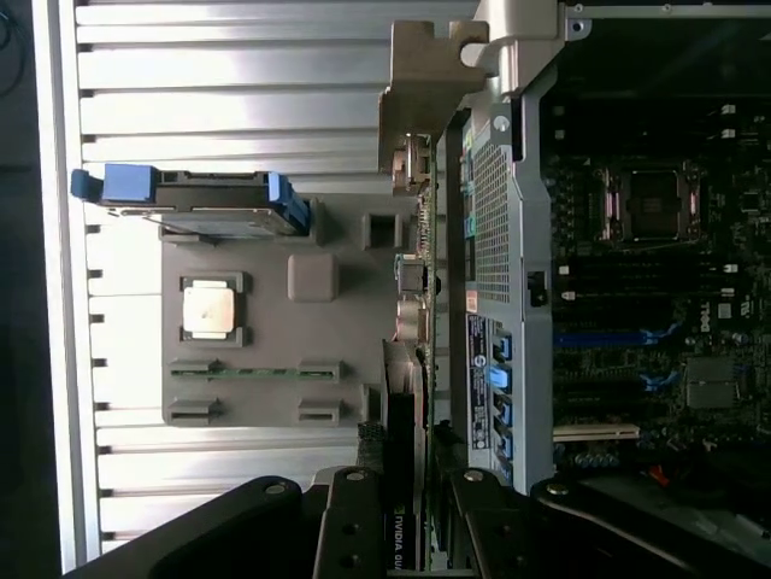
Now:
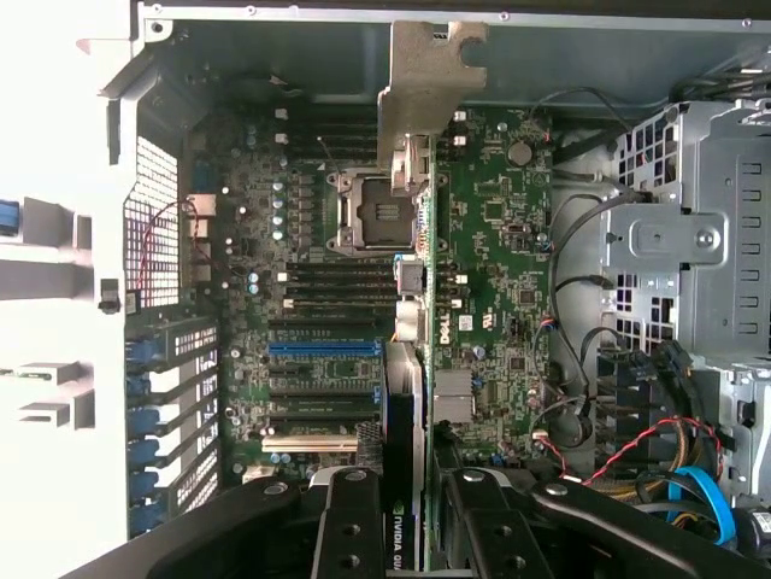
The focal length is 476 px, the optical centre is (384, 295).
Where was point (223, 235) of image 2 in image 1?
hidden
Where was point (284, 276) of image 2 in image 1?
[566, 269]
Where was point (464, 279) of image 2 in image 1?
[735, 268]
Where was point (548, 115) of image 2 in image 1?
out of view
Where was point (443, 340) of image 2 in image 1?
[704, 328]
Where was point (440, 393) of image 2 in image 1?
[704, 380]
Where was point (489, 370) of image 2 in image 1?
[747, 356]
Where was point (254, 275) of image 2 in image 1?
hidden
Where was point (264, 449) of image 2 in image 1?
hidden
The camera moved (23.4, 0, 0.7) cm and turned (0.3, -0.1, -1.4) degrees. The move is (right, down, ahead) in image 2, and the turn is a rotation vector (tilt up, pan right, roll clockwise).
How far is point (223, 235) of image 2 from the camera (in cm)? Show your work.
Match in image 1: hidden, so can't triangulate
Estimated depth: about 39.9 cm
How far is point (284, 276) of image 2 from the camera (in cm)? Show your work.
Match in image 1: (566, 269)
Lens distortion: small
With the camera's turn undone = (566, 269) rotated by (-0.3, 0.1, 1.4) degrees = (567, 276)
Shift in x = 567 - 284 = 283 px
Pixels from centre = 567 - 384 = 183 px
Depth = (focal length * move right - pixels from centre * move ahead) / shift = (476 * 23.4 - 183 * 0.7) / 283 = (11138.4 - 128.1) / 283 = 11010.3 / 283 = 38.9 cm
